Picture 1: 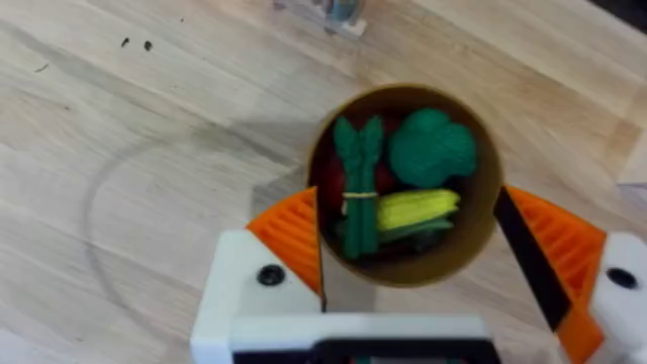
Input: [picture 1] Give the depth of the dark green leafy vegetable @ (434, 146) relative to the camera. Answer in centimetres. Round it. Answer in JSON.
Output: {"answer_cm": 24}
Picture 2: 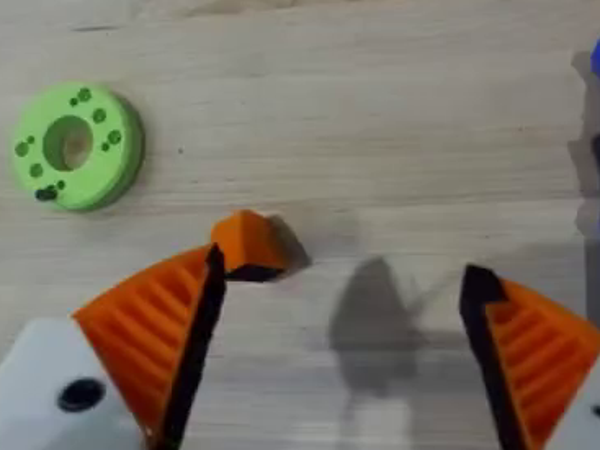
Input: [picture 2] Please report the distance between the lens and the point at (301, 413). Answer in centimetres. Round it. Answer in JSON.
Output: {"answer_cm": 37}
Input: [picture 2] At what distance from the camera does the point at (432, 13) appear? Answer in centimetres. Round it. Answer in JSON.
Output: {"answer_cm": 38}
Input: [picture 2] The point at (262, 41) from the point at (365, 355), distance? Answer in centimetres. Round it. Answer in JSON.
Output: {"answer_cm": 22}
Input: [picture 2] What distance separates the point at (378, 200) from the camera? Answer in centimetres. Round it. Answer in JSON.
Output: {"answer_cm": 37}
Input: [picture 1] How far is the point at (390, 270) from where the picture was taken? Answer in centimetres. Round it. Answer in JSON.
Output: {"answer_cm": 28}
